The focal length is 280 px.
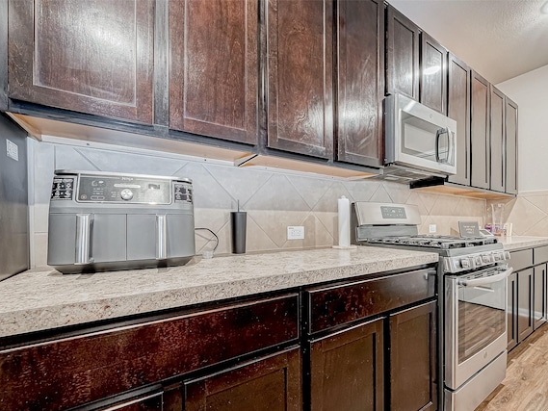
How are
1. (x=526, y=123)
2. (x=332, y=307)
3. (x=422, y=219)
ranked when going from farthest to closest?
(x=526, y=123), (x=422, y=219), (x=332, y=307)

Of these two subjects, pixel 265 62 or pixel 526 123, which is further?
pixel 526 123

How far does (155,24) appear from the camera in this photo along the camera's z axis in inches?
40.6

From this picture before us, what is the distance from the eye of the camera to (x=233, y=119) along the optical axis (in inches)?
46.7

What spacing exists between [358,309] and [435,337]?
0.65 m

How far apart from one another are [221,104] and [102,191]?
0.54m

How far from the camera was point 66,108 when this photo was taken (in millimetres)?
904

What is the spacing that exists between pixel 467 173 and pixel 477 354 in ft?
4.75

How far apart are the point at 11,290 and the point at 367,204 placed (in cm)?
176

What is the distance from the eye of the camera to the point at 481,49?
8.26ft

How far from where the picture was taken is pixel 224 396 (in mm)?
810

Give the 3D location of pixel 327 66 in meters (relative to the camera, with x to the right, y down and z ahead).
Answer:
(0.28, -0.72, 1.46)

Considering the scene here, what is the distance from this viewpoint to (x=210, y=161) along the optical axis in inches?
57.2

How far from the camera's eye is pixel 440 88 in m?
2.06

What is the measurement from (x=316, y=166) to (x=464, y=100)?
167 cm

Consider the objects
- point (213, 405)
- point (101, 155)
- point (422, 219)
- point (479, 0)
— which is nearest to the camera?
point (213, 405)

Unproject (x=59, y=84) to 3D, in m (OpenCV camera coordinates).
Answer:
(-0.65, -0.37, 0.89)

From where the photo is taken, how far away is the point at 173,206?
3.34 ft

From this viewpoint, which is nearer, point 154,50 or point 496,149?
point 154,50

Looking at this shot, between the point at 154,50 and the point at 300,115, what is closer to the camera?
the point at 154,50

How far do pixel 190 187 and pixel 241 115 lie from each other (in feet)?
1.23

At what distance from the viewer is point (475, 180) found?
2.42 metres

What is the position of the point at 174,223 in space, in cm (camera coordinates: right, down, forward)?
(-35, 6, 101)
